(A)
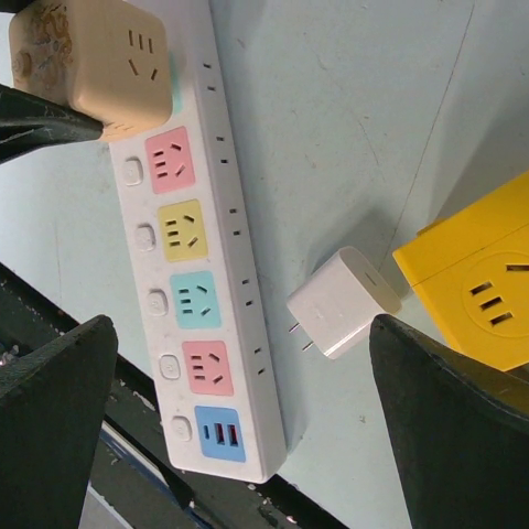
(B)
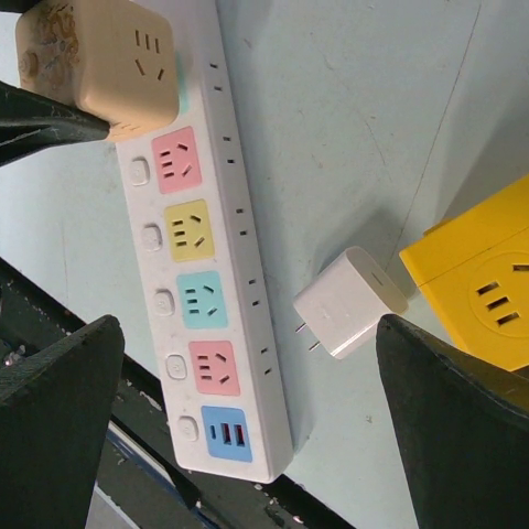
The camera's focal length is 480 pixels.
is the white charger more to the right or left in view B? right
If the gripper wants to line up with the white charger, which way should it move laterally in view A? right
